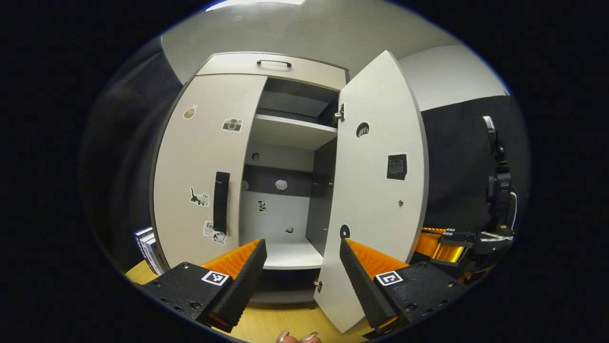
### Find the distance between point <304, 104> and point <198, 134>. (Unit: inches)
16.2 inches

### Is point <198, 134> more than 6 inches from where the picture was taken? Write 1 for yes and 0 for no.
1

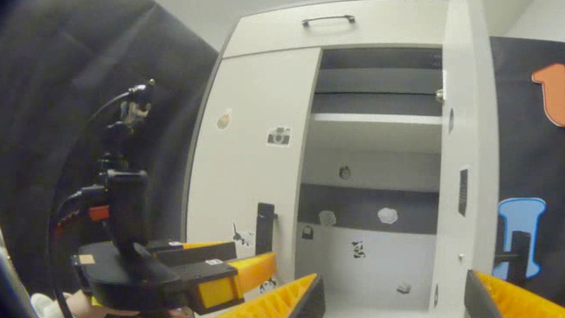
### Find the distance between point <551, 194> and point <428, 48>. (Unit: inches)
22.5 inches

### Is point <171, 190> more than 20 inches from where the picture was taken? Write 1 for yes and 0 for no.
1

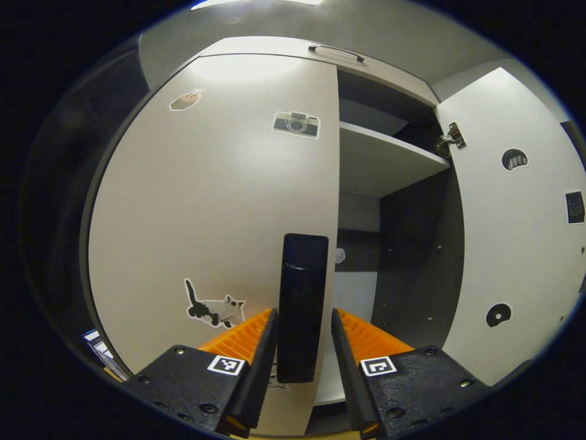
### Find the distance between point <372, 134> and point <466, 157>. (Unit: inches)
6.9 inches

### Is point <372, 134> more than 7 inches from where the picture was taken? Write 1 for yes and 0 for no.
1

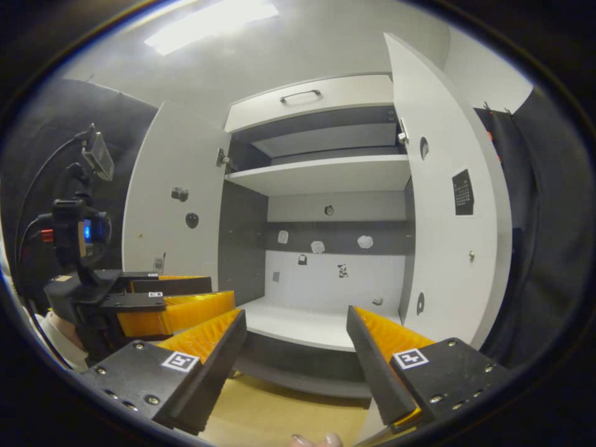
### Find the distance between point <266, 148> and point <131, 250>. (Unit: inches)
21.2 inches

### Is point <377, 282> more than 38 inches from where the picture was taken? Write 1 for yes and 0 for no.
0

